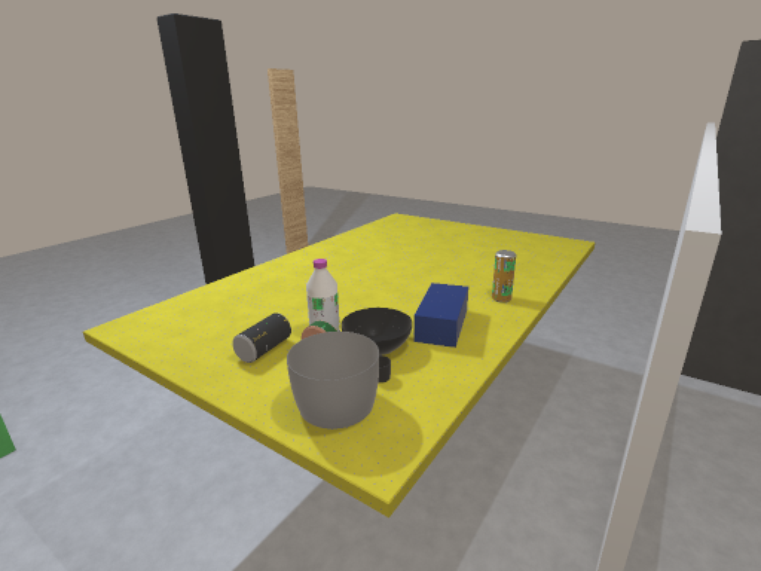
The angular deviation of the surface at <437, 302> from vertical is 90°.
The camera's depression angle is 23°.
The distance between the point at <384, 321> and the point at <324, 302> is 15.7cm.
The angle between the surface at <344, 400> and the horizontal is 85°.
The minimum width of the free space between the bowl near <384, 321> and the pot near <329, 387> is 6.1cm.
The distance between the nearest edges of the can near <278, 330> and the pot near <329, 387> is 14.1cm.
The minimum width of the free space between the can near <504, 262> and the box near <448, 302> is 9.9cm.
